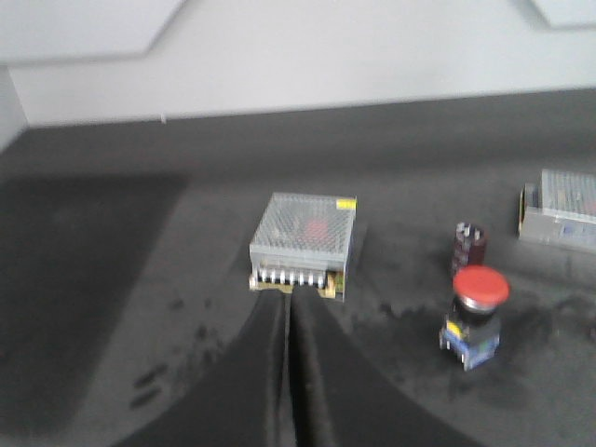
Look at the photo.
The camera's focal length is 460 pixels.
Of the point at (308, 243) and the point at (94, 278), the point at (94, 278) is lower.
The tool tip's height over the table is 0.228 metres.
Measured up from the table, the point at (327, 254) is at 0.039 metres.
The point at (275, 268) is 0.022 metres above the table.
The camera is 0.317 metres above the table.
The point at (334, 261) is 0.038 metres above the table.
